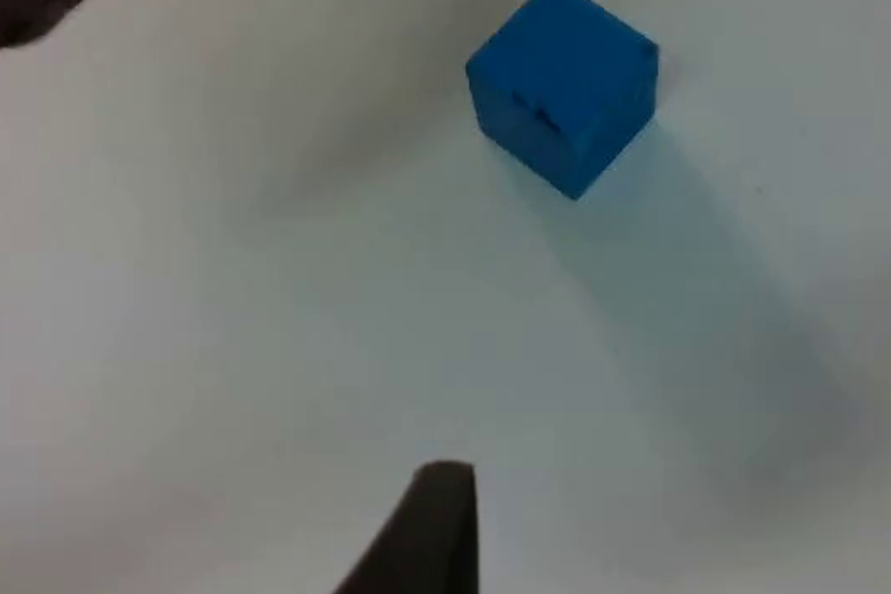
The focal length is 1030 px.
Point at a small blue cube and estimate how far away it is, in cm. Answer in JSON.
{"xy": [566, 76], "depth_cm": 35.2}
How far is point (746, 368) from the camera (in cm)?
36.2
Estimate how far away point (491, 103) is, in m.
0.37
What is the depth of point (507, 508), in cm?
34.7
